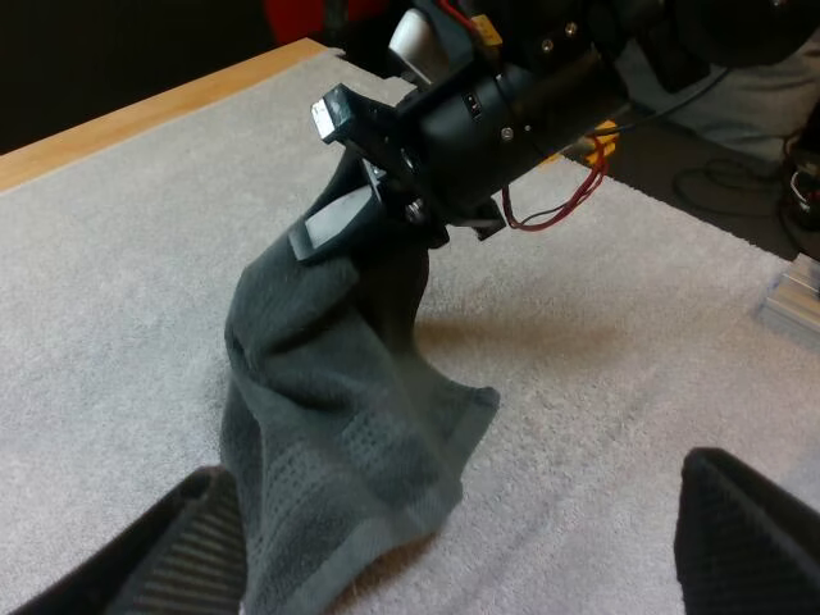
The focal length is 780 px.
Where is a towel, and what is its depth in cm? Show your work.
Position in the image: (349, 438)
Opposite edges: (354, 576), (365, 265)
Apparent span = sqrt((365 - 354)^2 + (576 - 265)^2) = 311 px
True span ≈ 16.2 cm
Distance = focal length * true span / apparent span = 780 * 16.2 / 311 = 40.6 cm
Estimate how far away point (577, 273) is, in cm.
62.2
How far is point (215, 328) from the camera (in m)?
0.543
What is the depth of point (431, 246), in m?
0.424
